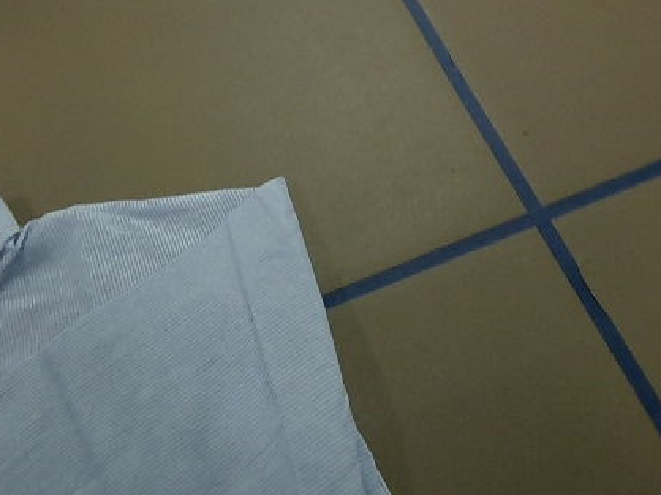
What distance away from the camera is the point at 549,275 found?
446 millimetres

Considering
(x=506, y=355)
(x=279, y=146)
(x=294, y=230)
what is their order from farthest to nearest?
(x=279, y=146) → (x=294, y=230) → (x=506, y=355)

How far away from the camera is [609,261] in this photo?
1.462 ft

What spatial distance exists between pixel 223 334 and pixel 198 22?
0.256 metres

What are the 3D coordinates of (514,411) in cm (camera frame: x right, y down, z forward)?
(10.1, 9.0, 41.6)

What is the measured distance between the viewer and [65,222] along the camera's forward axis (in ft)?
1.611

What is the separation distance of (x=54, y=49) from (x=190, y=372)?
0.295 metres

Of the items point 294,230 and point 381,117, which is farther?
point 381,117

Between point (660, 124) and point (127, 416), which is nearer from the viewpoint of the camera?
point (127, 416)

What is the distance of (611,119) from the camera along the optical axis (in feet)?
1.592

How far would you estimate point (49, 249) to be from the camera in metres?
0.482

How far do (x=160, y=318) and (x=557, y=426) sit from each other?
240 mm

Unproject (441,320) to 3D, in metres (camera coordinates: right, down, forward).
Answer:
(0.066, 0.043, 0.440)

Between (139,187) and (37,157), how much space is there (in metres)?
0.088

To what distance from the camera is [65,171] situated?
0.515m

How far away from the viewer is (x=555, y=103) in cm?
49.5

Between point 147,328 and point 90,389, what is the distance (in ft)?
0.163

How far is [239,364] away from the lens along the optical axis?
44.1 centimetres

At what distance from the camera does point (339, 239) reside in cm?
46.9

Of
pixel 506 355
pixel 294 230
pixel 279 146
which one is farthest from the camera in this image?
pixel 279 146

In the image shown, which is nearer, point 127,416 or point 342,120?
point 127,416

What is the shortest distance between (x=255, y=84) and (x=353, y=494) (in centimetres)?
28.9

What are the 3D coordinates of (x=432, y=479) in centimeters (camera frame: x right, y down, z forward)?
(5.5, 12.5, 40.5)
